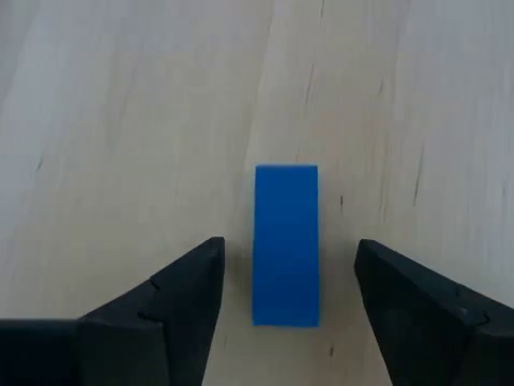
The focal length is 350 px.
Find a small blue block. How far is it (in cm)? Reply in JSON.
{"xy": [287, 246], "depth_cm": 10.4}
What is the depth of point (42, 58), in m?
0.132
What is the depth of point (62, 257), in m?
0.116
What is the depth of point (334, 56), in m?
0.125
